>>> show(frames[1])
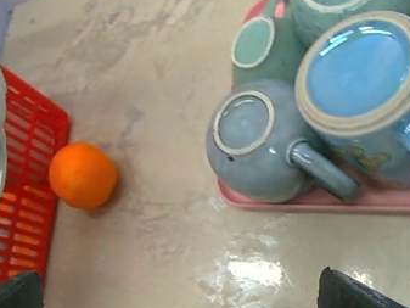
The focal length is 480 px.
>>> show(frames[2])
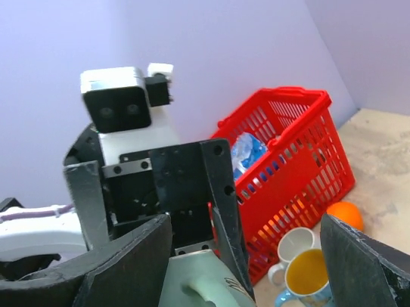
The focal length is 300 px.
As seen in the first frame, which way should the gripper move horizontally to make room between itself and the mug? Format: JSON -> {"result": "left"}
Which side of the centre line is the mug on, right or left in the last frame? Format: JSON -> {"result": "right"}
